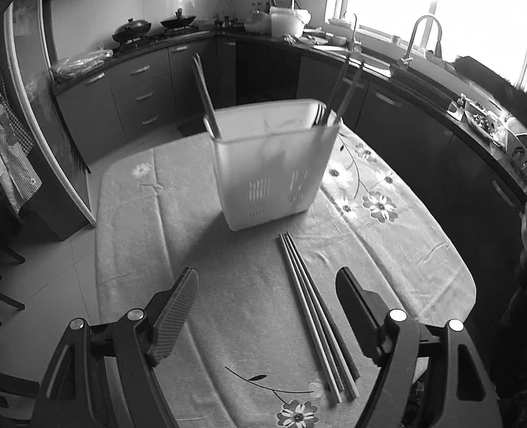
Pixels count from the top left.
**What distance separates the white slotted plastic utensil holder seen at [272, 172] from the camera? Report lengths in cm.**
24

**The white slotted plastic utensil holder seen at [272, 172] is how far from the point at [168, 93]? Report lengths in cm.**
166

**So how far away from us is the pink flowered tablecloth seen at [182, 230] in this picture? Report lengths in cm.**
31

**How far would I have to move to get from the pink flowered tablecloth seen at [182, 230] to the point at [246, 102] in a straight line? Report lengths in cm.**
145

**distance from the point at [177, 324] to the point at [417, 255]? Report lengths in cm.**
36

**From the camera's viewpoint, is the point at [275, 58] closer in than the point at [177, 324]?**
no

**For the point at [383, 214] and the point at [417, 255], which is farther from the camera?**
point at [383, 214]

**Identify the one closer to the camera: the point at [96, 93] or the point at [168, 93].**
point at [96, 93]

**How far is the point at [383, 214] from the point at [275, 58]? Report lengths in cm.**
113

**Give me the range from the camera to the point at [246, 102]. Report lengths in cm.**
149

